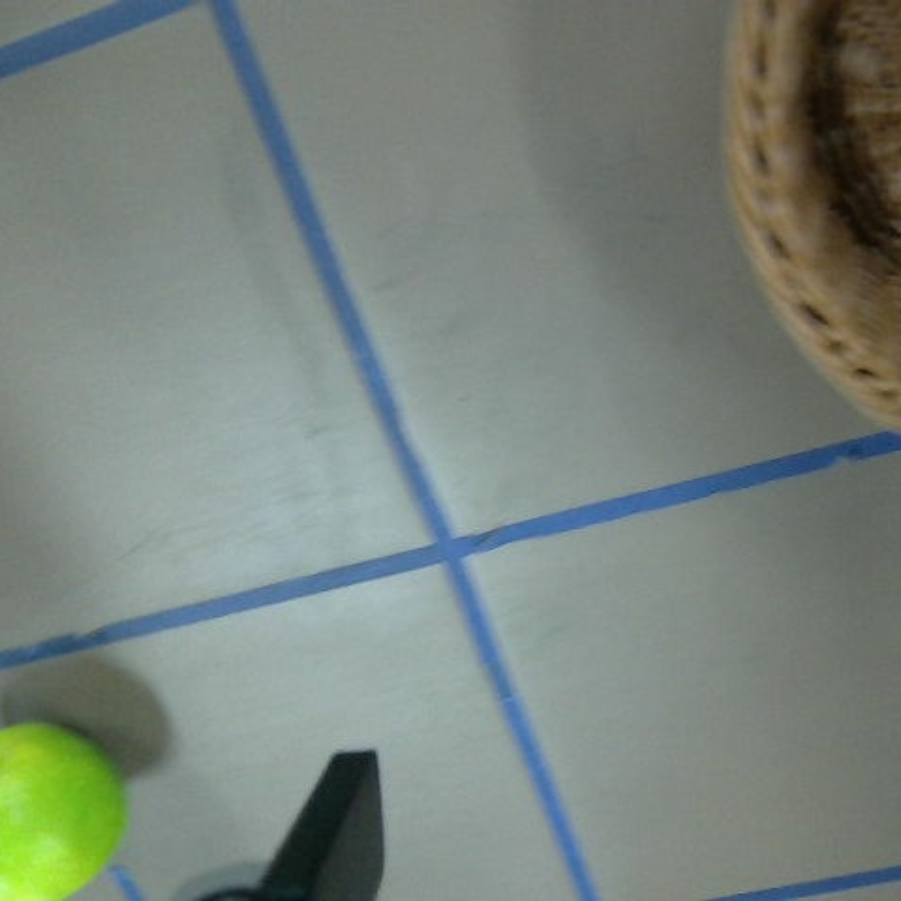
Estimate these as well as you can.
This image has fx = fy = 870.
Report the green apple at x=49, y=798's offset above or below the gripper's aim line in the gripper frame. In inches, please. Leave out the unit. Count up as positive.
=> -5
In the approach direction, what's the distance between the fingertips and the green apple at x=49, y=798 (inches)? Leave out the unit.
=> 8
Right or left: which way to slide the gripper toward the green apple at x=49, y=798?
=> left
